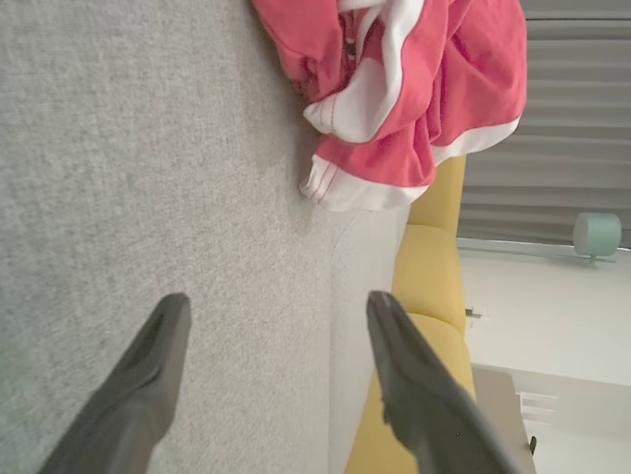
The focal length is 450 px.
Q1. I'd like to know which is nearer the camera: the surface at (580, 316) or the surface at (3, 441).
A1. surface at (3, 441)

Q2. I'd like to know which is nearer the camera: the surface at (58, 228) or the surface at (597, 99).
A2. surface at (58, 228)

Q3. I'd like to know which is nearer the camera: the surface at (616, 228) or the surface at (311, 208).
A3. surface at (311, 208)

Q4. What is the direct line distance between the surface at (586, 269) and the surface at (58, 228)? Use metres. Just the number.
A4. 3.59

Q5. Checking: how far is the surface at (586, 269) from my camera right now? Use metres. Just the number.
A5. 3.15

